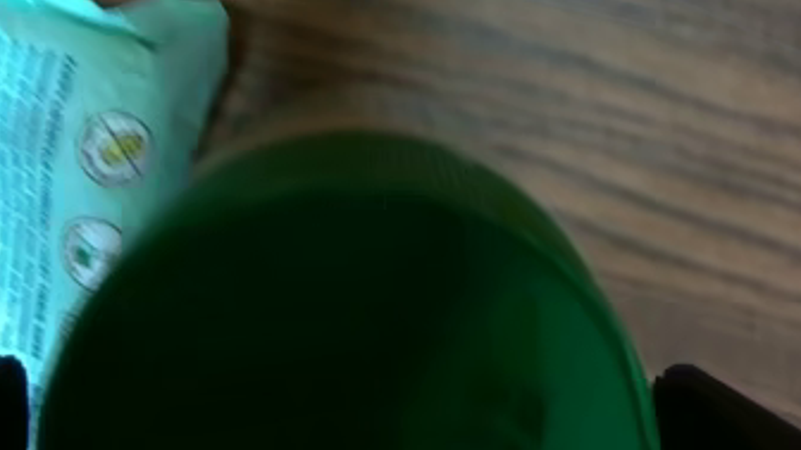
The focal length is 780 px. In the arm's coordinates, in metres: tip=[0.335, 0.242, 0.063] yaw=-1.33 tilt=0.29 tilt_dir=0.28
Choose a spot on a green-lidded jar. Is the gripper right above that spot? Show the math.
Green-lidded jar: at (346, 379)
Spot straight below the gripper: (342, 401)
Error right in the image ≈ 0.001 m
Error up in the image ≈ 0.011 m
Image right, in the arm's axes = (cos(yaw), sin(yaw)) = (cos(-1.33), sin(-1.33)) = (0.238, -0.971)
Image up, in the arm's axes = (-sin(yaw), cos(yaw)) = (0.971, 0.238)
Move = error right × image right + error up × image up = 0.001 × (0.238, -0.971) + 0.011 × (0.971, 0.238) = (0.011, 0.002) m
Goal = tip + move = (0.335, 0.242) + (0.011, 0.002) = (0.346, 0.244) m
Length of the move = √(0.011² + 0.002²) = 0.011 m
Lined up (within 0.02 m)? 0.011 < 0.02, so yes
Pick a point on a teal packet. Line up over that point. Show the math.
Teal packet: at (3, 101)
Spot straight below the gripper: (342, 401)
Error right in the image ≈ -0.060 m
Error up in the image ≈ 0.032 m
Image right, in the arm's axes = (cos(yaw), sin(yaw)) = (cos(-1.33), sin(-1.33)) = (0.238, -0.971)
Image up, in the arm's axes = (-sin(yaw), cos(yaw)) = (0.971, 0.238)
Move = error right × image right + error up × image up = -0.060 × (0.238, -0.971) + 0.032 × (0.971, 0.238) = (0.017, 0.066) m
Goal = tip + move = (0.335, 0.242) + (0.017, 0.066) = (0.352, 0.308) m
Length of the move = √(0.017² + 0.066²) = 0.068 m
Lined up before moving (within 0.02 m)? 0.068 ≥ 0.02, so no
